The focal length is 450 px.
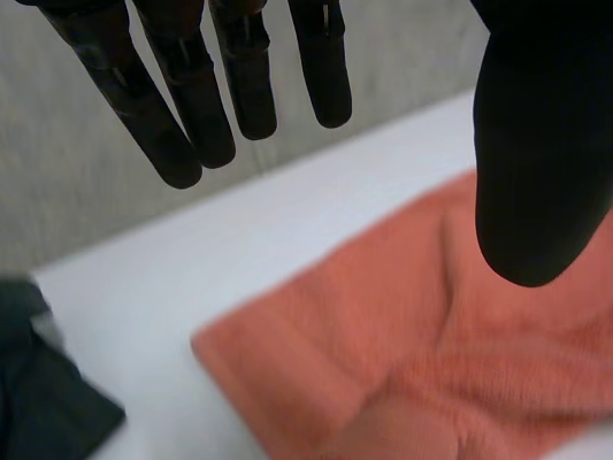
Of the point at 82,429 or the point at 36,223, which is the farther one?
the point at 36,223

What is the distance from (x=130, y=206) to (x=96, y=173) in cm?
6.3

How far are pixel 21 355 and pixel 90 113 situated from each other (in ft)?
1.119

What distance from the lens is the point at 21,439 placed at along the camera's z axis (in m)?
0.276

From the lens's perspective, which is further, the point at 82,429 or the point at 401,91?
the point at 401,91

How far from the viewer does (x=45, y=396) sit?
30.2cm

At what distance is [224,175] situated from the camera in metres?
0.673

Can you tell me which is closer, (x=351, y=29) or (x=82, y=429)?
(x=82, y=429)

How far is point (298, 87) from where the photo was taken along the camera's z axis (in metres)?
0.675

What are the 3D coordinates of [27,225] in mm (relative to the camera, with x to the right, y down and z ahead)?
(-355, -5, 581)

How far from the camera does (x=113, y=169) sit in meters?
0.602

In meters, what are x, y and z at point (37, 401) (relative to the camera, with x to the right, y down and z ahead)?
(-0.176, 0.113, 0.297)

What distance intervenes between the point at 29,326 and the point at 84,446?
11.5 centimetres

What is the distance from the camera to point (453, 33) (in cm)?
76.3

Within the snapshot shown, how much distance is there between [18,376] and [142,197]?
354mm

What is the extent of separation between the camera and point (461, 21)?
0.760 m

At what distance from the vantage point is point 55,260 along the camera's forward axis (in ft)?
2.007

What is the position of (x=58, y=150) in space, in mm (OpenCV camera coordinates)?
(-306, -98, 564)

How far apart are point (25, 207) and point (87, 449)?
40.2cm

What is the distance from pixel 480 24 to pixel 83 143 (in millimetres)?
668

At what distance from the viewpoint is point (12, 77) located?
0.518 metres
